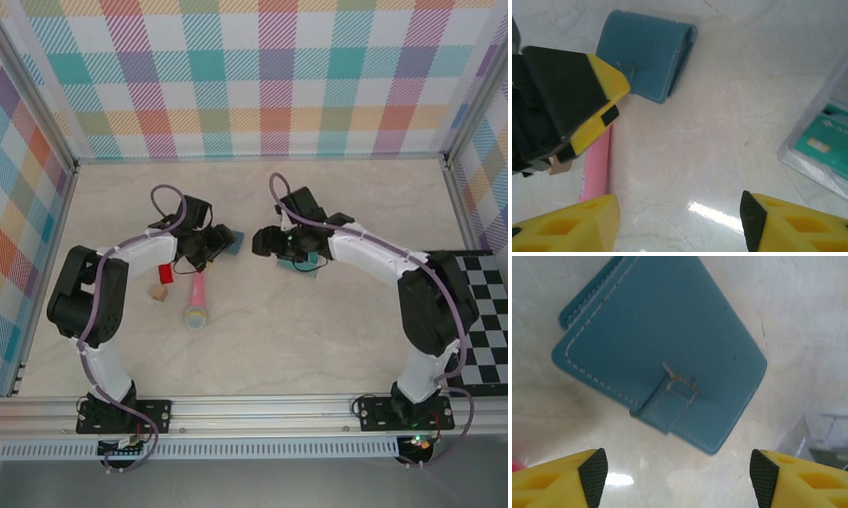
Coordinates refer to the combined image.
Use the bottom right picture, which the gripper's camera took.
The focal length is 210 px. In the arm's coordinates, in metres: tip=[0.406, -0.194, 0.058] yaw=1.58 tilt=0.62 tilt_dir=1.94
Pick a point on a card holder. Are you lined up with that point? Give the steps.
Card holder: at (664, 344)
Spot straight below the gripper: (643, 429)
Offset right in the image ≈ -0.001 m
Offset up in the image ≈ 0.051 m
Image right, in the arm's axes = (cos(yaw), sin(yaw)) = (cos(1.58), sin(1.58)) = (-0.009, 1.000)
Image up, in the arm's axes = (-sin(yaw), cos(yaw)) = (-1.000, -0.009)
Move = offset right × image right + offset up × image up = -0.001 × (-0.009, 1.000) + 0.051 × (-1.000, -0.009) = (-0.051, -0.001) m
Goal = tip + move = (0.406, -0.194) + (-0.051, -0.001) = (0.355, -0.195) m
Distance to move = √((-0.051)² + (-0.001)²) = 0.051 m
Lined up (within 0.02 m)? 0.051 ≥ 0.02, so no
